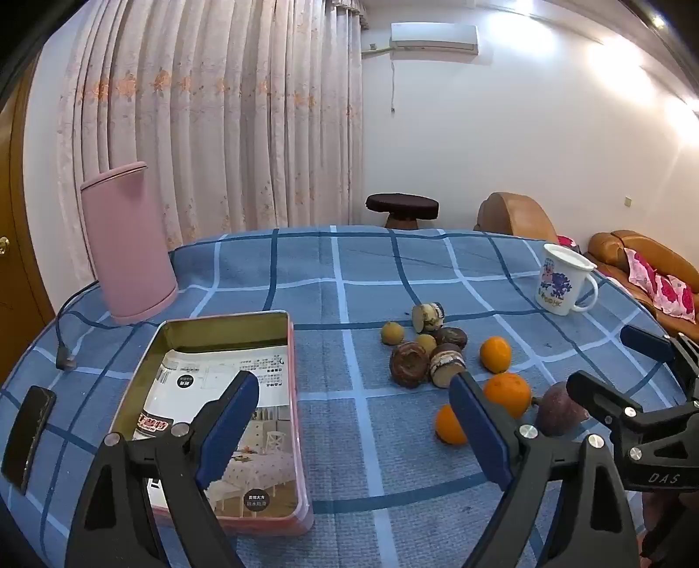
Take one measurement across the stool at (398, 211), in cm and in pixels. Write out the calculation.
Actual size ~ 58.0 cm
Endpoints: (367, 208), (438, 215)
Size in pixels = sqrt((438 - 367)**2 + (215 - 208)**2) = 71 px
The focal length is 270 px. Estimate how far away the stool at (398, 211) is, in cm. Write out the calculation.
Depth = focal length * actual size / size in pixels = 270 * 58.0 / 71 = 220.6 cm
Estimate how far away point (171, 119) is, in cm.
71.1
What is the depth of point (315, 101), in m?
1.518
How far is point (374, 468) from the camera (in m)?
0.170
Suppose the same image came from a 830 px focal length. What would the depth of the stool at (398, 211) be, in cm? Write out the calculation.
Depth = focal length * actual size / size in pixels = 830 * 58.0 / 71 = 678.0 cm
